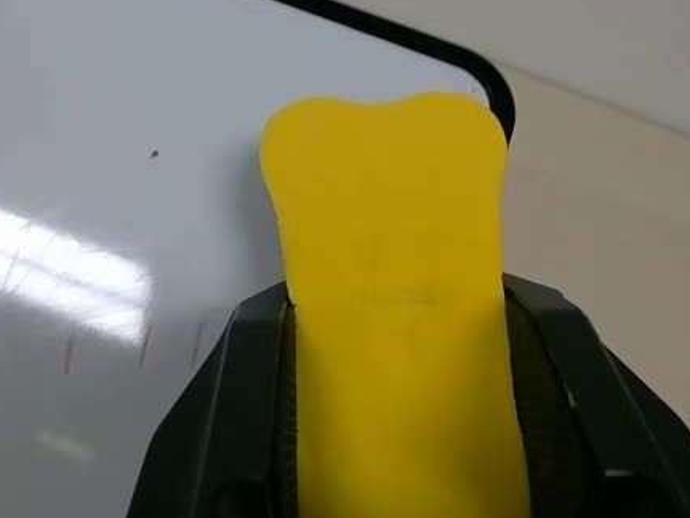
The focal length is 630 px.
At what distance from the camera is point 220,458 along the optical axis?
63 millimetres

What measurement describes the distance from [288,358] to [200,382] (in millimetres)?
13

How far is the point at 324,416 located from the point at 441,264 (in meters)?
0.027

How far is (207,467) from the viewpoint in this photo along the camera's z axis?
2.45 inches

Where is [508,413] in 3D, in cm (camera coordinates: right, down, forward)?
(2.2, 2.1, 8.6)

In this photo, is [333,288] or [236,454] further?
[333,288]

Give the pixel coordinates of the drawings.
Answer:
[144,346]

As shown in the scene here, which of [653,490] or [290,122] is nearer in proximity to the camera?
[653,490]

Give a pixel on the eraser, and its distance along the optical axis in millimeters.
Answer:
(397, 344), 89 millimeters

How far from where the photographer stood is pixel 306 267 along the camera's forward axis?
0.092m

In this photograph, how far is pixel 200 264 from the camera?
4.39 inches

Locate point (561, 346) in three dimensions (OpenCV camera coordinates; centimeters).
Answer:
(2.6, 1.0, 7.6)

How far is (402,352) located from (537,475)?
23 mm

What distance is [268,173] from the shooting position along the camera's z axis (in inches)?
3.80

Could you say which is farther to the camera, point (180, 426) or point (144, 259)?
point (144, 259)

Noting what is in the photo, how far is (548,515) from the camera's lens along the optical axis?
74mm

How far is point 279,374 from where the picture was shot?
2.92 inches

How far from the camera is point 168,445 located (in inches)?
2.60
